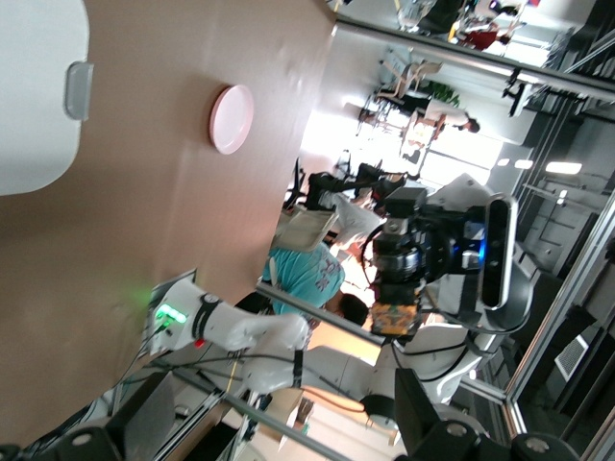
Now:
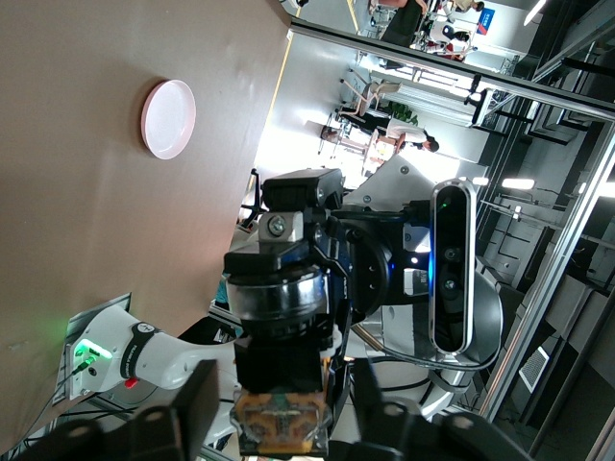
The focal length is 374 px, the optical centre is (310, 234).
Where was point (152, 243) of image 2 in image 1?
[214, 226]
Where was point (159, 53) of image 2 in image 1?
[226, 63]
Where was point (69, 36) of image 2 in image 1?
[163, 59]
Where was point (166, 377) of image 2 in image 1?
[229, 340]
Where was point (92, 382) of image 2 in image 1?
[168, 341]
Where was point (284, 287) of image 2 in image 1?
moved
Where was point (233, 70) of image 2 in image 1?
[284, 70]
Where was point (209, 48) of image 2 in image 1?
[265, 53]
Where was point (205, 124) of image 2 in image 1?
[259, 120]
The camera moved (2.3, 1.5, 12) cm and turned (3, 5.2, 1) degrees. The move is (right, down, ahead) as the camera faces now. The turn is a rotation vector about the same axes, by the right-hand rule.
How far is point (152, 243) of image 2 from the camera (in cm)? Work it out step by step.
Match in image 1: (214, 226)
Lens distortion: small
Without the rotation = (214, 226) rotated by (-3, -5.2, -1) degrees = (177, 248)
Shift in x = 177 - 152 = 25 px
Pixels from centre = 177 - 310 = -133 px
Depth = (focal length · move right - pixels from centre · move ahead) / shift = (374 · 2.3 - (-133) · 12) / 25 = (860.2 - (-1596)) / 25 = 2456.2 / 25 = 98.2 cm
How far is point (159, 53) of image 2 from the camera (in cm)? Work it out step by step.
Match in image 1: (226, 63)
Lens distortion: small
Without the rotation = (226, 63) rotated by (-3, -5.2, -1) degrees = (189, 84)
Shift in y = 84 - 53 = 31 px
Pixels from centre = 84 - 234 = -150 px
Depth = (focal length · move down - pixels from centre · move ahead) / shift = (374 · 1.5 - (-150) · 12) / 31 = (561 - (-1800)) / 31 = 2361 / 31 = 76.2 cm
